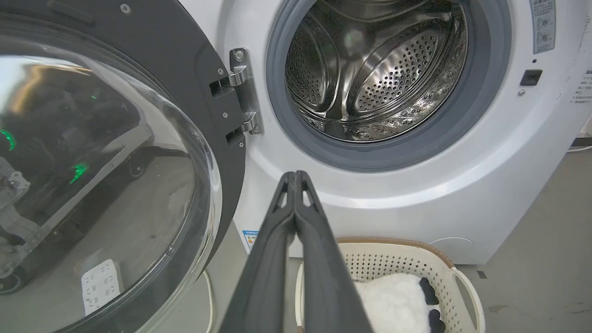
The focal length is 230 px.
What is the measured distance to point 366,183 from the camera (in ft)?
1.464

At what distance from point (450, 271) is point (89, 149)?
57.9 cm

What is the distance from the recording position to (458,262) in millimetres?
533

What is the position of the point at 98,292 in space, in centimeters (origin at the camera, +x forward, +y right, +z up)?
(26.4, -23.6, -16.2)

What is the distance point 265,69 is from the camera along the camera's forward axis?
13.58 inches

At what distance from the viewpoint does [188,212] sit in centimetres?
31.3

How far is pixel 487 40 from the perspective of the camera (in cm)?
28.5

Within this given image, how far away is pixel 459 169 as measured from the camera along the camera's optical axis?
1.307 ft

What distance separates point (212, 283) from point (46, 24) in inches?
24.63

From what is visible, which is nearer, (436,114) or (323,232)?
(323,232)

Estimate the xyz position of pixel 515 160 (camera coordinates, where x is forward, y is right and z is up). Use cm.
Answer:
(35.1, 36.1, -0.1)

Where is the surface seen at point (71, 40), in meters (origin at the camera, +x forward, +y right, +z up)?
(0.172, -0.177, 0.096)

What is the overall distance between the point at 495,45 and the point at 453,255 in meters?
0.457

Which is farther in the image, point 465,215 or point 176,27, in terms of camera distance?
point 465,215

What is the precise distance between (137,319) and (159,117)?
0.227m

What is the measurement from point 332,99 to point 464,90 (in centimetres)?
41.5

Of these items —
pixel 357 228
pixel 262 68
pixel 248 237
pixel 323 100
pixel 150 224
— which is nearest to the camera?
pixel 150 224

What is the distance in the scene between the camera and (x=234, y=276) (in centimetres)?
61.4

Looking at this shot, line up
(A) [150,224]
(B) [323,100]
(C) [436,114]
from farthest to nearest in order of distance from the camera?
1. (B) [323,100]
2. (C) [436,114]
3. (A) [150,224]

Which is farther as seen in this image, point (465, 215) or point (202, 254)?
point (465, 215)

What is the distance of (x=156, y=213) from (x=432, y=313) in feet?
1.586

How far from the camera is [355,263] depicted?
1.730 feet

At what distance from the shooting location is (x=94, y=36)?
185 millimetres
